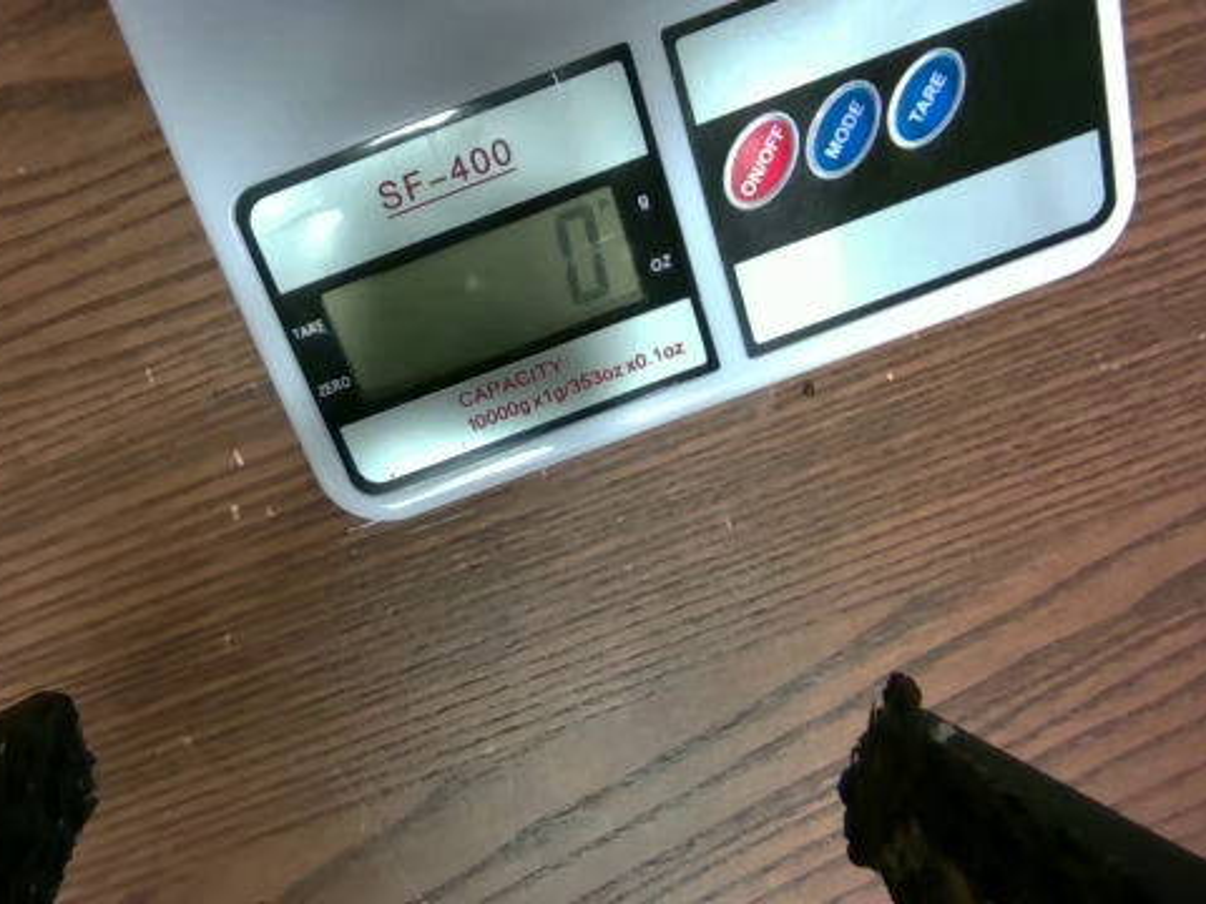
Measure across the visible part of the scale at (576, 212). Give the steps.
Physical span ≈ 15.2 cm
Opposite edges: (219, 259), (1094, 259)
Span in the image = 1094 − 219 = 875 px
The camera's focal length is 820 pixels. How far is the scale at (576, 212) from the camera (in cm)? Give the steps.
Depth = focal length × physical span / span in the image = 820 × 15.2 / 875 = 14.2 cm
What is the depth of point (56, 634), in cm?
16.6
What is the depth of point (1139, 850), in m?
0.062
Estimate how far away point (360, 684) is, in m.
0.170
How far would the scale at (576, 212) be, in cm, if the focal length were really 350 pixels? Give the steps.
Depth = focal length × physical span / span in the image = 350 × 15.2 / 875 = 6.1 cm
